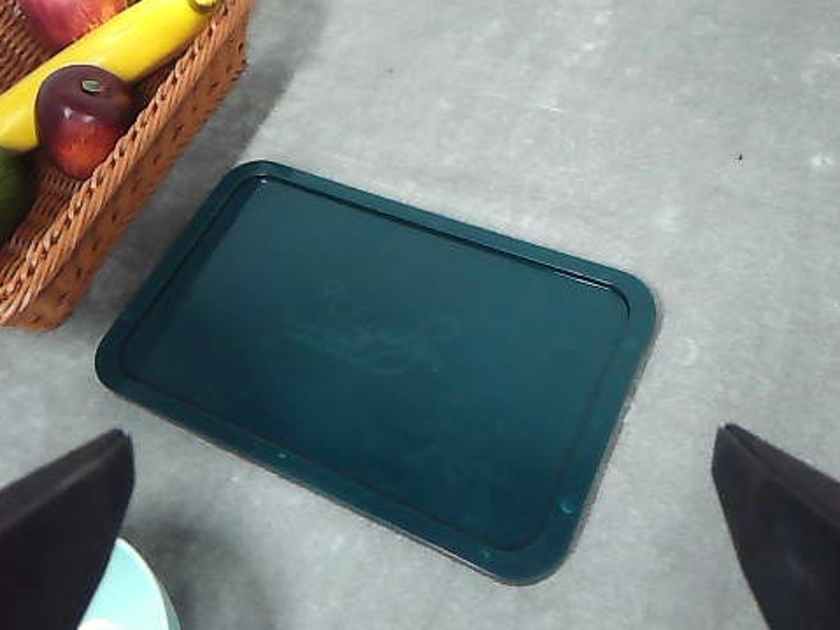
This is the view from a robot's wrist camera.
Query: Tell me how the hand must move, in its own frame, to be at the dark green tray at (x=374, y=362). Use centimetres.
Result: Left 2.5 cm, down 12.2 cm, forward 25.4 cm.
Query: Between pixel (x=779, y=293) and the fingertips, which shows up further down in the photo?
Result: The fingertips.
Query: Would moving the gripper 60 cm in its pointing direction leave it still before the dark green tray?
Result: No.
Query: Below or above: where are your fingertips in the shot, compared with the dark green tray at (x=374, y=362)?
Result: Below.
